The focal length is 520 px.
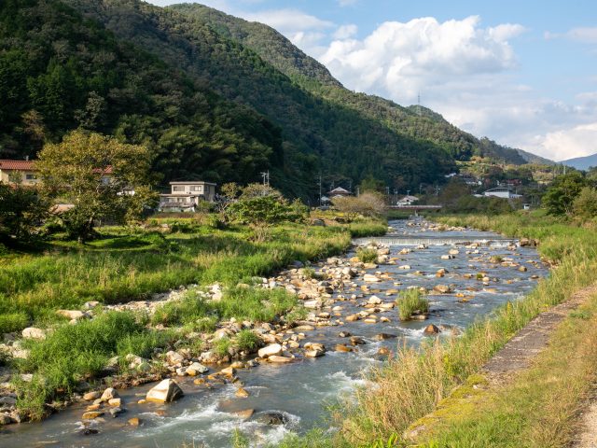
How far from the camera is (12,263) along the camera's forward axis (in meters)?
18.7

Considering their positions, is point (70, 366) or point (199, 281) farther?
point (199, 281)

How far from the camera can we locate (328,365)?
12.1 metres

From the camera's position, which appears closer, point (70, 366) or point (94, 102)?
point (70, 366)

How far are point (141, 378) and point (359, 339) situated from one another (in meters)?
5.75

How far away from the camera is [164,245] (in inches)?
1029

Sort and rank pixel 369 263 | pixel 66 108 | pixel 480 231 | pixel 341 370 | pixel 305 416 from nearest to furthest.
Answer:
pixel 305 416
pixel 341 370
pixel 369 263
pixel 480 231
pixel 66 108

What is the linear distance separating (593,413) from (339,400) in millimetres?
4651

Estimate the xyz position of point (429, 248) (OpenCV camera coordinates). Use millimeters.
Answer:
(10276, 1938, 40469)

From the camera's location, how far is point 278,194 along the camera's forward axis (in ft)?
199

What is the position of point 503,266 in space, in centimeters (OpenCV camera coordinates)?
(1152, 239, 2905)

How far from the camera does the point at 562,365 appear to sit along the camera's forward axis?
7.82 m

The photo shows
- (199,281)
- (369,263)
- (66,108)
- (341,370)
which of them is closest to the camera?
(341,370)

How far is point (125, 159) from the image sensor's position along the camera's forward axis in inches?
1104

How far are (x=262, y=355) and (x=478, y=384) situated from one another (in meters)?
6.24

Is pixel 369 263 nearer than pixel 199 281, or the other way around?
pixel 199 281

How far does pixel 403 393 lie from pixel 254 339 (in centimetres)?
652

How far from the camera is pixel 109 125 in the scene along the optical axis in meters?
77.4

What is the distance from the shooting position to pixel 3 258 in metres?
19.5

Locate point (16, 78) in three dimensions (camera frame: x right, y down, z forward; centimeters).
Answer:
(-3834, -1971, 7012)

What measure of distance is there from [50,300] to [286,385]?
862 cm

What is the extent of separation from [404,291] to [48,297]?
12.1 metres

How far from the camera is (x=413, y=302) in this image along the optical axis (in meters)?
16.8
